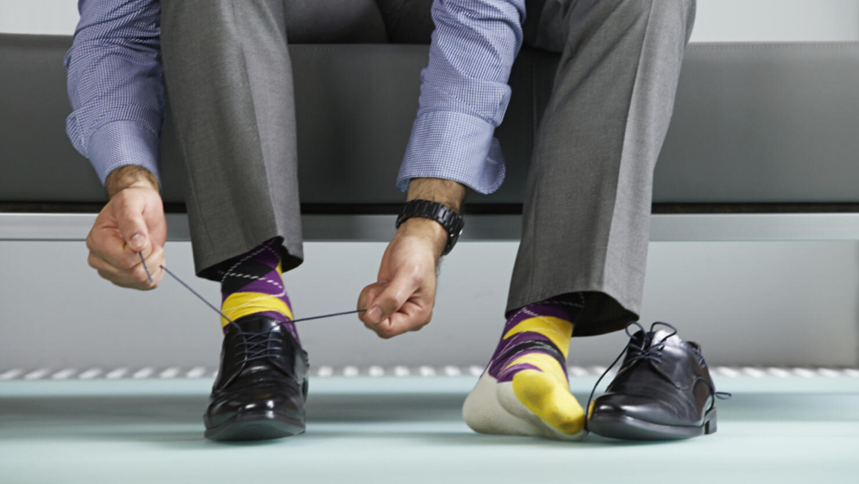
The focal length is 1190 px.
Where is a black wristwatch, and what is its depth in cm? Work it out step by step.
Location: (436, 216)
Endpoints: (405, 204), (461, 231)
Size in the image = √((461 - 405)² + (231 - 204)²) = 62 px
Actual size ≈ 6.8 cm
Distance from the camera = focal length × actual size / size in the image = 1190 × 6.8 / 62 = 130.5 cm
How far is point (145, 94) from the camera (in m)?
1.421
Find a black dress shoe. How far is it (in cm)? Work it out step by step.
Location: (656, 389)
Endpoints: (594, 432), (703, 357)
Size in the image = √((703 - 594)² + (432 - 357)²) = 132 px
Actual size ≈ 13.2 cm
Distance from the camera = focal length × actual size / size in the image = 1190 × 13.2 / 132 = 119.0 cm
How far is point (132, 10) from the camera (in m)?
1.416
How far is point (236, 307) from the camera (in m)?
1.258
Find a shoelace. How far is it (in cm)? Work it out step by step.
Location: (248, 337)
Endpoints: (143, 268), (361, 311)
Size in the image = √((361 - 143)² + (311 - 268)²) = 222 px
Actual size ≈ 22.8 cm
Distance from the camera = focal length × actual size / size in the image = 1190 × 22.8 / 222 = 122.2 cm
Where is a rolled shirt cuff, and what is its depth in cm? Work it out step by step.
Location: (453, 151)
Endpoints: (407, 145), (504, 159)
Size in the image = √((504 - 407)² + (159 - 145)²) = 98 px
Actual size ≈ 11.1 cm
Distance from the camera = focal length × actual size / size in the image = 1190 × 11.1 / 98 = 134.8 cm
